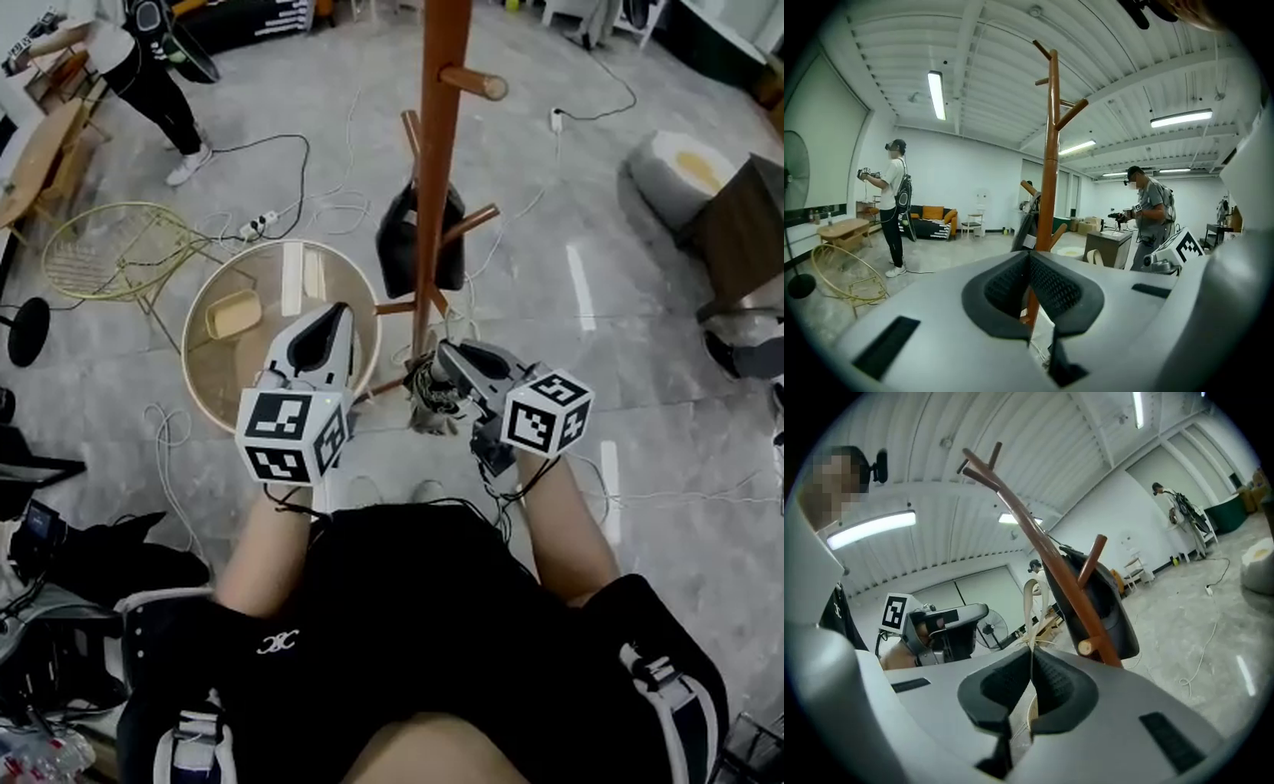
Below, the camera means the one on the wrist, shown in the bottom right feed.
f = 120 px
Q1. Between the spot at pixel (967, 572) and the spot at pixel (948, 502), what's closest to the camera?
A1. the spot at pixel (948, 502)

Q2. Distance of the spot at pixel (1112, 542) from camera < 5 m? Answer yes or no.
A2. yes

Q3. Along the viewing direction, how far away is the spot at pixel (1023, 574)?
A3. 4.9 m

Q4. Distance of the spot at pixel (1053, 488) from camera < 1.7 m? Answer yes or no.
A4. no

Q5. In this picture, how far from the camera is the spot at pixel (1030, 547)?
A5. 5.2 m

Q6. What is the distance between the spot at pixel (1023, 574) and the spot at pixel (1053, 488), measured point to point?
A6. 3.3 m

